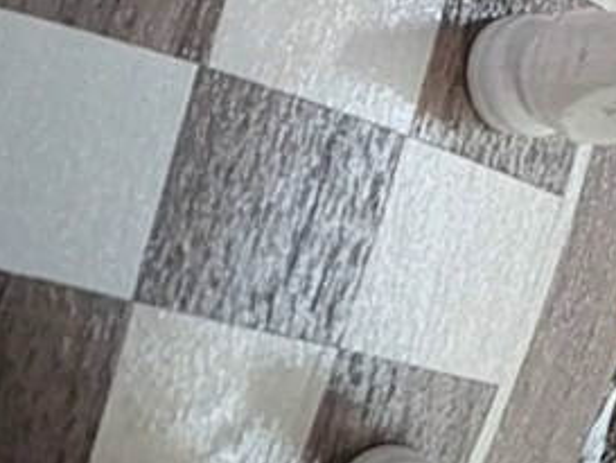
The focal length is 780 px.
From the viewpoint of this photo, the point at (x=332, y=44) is 99 millimetres away.
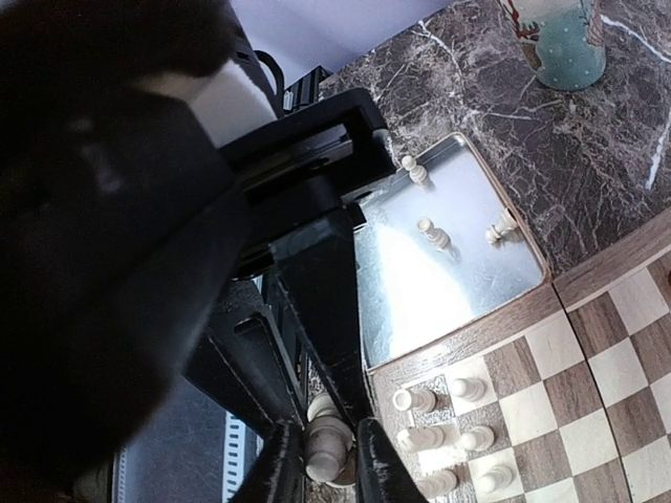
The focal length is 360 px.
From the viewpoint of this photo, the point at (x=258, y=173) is 92 millimetres away.
